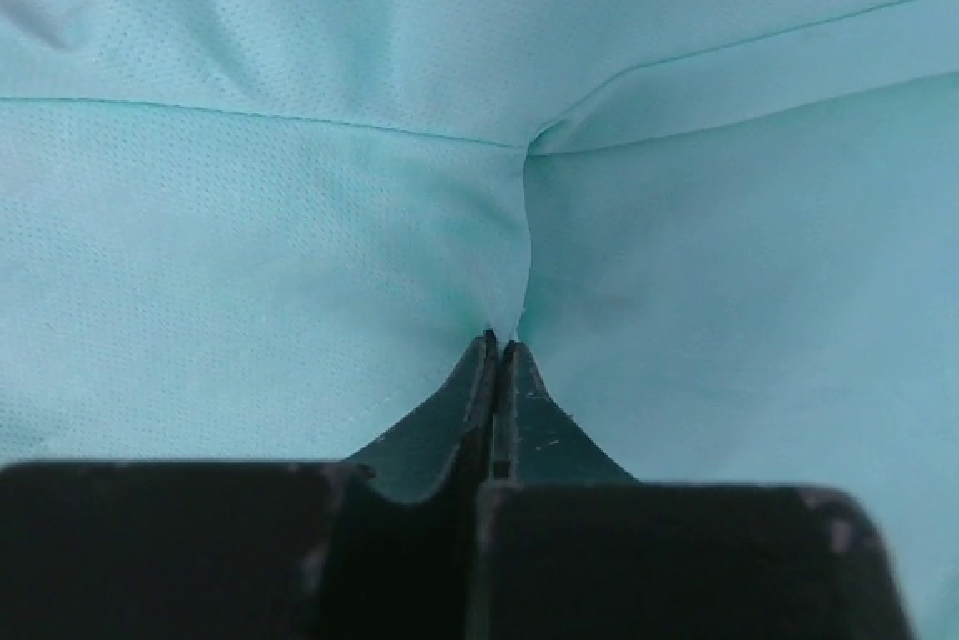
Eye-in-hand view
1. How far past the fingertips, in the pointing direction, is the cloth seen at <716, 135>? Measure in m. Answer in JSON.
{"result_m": 0.053}
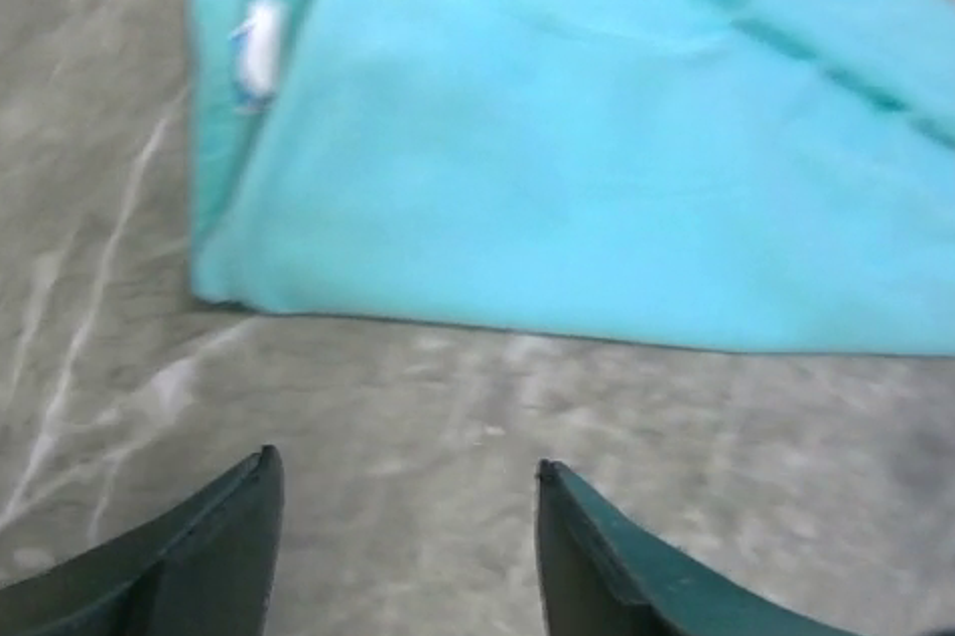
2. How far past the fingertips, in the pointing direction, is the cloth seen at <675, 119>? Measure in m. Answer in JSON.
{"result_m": 0.230}
